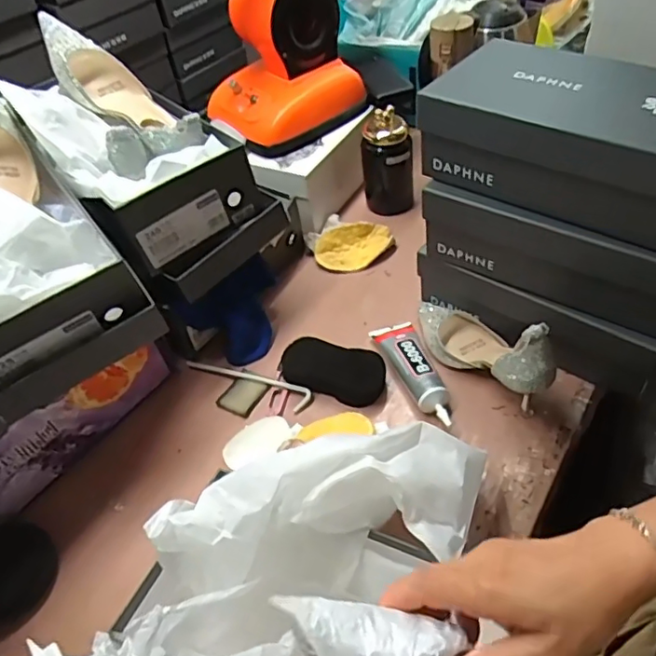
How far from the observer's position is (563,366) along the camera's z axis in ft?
2.169

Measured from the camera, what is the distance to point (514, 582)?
12.06 inches

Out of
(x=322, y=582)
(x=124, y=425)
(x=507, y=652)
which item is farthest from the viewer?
(x=124, y=425)

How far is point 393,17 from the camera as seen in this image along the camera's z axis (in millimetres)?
1001

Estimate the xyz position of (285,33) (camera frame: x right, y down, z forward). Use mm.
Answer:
(-57, -413, 817)

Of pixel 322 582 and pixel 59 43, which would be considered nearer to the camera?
pixel 322 582

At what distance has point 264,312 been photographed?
770 mm

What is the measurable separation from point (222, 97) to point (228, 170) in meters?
0.298

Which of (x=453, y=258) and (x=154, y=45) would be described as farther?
(x=154, y=45)

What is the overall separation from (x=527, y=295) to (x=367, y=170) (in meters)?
0.373

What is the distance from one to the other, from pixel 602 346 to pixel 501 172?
21.8 cm

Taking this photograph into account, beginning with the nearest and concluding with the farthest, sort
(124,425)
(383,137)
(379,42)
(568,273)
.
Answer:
(568,273) < (124,425) < (383,137) < (379,42)

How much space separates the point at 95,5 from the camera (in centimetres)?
92.2

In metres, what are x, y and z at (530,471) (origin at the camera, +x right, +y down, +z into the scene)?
(0.211, 0.148, 0.584)

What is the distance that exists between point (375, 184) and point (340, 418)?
42.1 cm

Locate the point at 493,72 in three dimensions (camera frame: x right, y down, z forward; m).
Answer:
(0.167, -0.257, 0.567)

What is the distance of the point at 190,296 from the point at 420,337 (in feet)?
0.919

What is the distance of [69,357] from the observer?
0.569 meters

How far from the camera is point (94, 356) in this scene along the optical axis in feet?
1.915

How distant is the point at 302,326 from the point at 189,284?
0.165m

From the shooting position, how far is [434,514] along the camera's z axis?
472 millimetres

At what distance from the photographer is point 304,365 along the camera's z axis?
2.294 ft
